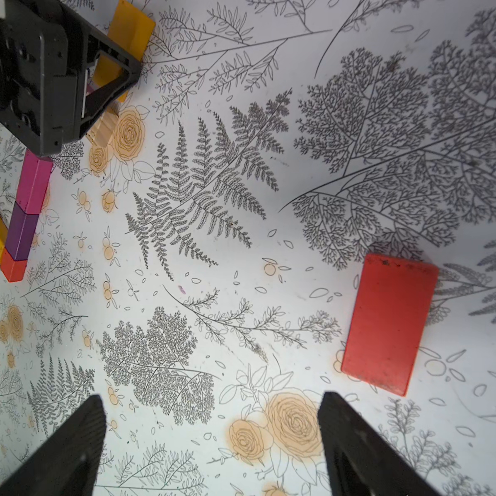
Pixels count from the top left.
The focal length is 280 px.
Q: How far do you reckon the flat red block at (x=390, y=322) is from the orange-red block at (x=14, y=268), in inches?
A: The distance is about 14.8 inches.
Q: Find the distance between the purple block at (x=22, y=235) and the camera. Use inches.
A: Roughly 12.5 inches from the viewpoint.
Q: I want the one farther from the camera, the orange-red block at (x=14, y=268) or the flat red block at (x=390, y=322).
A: The orange-red block lies farther out.
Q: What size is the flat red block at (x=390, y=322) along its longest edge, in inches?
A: I make the flat red block at (x=390, y=322) about 2.4 inches.
